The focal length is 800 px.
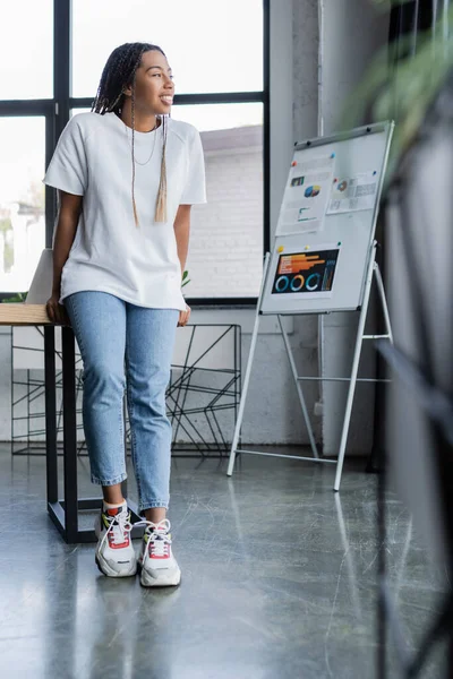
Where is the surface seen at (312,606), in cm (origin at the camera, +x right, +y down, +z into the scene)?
(18, 57, 170)

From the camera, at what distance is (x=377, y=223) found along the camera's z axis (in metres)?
3.41

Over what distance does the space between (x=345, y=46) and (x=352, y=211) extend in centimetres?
110

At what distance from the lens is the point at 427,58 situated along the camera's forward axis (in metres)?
0.43

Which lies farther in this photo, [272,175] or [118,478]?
[272,175]

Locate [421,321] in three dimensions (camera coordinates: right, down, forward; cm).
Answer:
(11, -1, 45)

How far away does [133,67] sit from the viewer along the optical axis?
2025 millimetres

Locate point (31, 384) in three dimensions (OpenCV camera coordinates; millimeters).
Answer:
(-1099, 252, 4500)

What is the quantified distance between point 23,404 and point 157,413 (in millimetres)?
2838

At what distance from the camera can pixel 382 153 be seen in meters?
3.42

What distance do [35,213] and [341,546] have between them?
3185mm

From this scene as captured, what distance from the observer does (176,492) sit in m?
3.06

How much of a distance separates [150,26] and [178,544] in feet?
11.3

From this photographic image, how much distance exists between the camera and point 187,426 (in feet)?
14.9

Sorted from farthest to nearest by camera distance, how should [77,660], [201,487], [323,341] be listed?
[323,341]
[201,487]
[77,660]

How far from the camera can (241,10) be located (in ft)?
15.1

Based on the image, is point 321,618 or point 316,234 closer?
point 321,618

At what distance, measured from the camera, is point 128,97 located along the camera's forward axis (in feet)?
6.73

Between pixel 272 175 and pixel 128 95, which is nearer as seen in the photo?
pixel 128 95

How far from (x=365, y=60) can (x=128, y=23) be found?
1.49m

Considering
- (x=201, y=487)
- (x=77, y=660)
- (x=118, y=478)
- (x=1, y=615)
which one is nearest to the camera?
(x=77, y=660)

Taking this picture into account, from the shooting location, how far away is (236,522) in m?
2.55

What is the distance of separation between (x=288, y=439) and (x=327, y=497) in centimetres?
154
